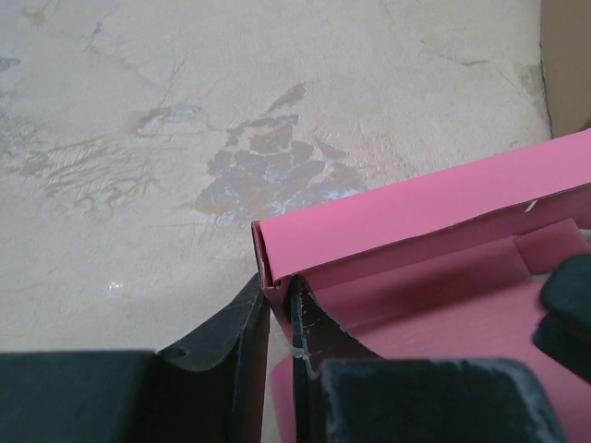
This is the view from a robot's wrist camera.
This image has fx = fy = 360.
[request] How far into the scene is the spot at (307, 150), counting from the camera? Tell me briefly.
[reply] Maybe 22.8 centimetres.
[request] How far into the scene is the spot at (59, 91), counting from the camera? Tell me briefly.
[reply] Maybe 27.0 centimetres.
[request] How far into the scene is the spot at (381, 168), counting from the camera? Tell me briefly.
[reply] Maybe 21.9 centimetres.
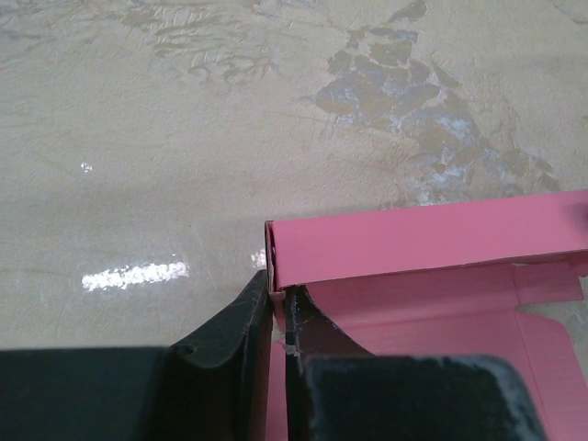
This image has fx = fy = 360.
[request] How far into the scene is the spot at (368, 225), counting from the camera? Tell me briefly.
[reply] Maybe 11.6 centimetres.
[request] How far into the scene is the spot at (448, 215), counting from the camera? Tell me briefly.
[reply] Maybe 11.8 centimetres.
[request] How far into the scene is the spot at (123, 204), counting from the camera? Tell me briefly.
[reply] Maybe 18.9 centimetres.
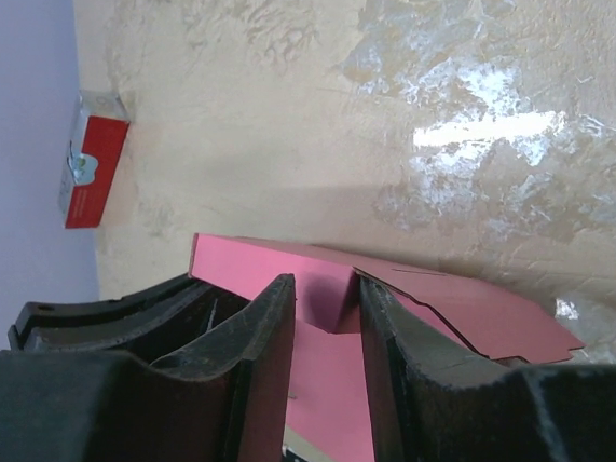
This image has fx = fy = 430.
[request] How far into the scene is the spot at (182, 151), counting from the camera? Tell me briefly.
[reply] Maybe 39.8 centimetres.
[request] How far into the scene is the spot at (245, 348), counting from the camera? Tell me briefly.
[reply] Maybe 8.3 centimetres.
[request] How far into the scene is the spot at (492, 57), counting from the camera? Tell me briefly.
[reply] Maybe 18.5 centimetres.
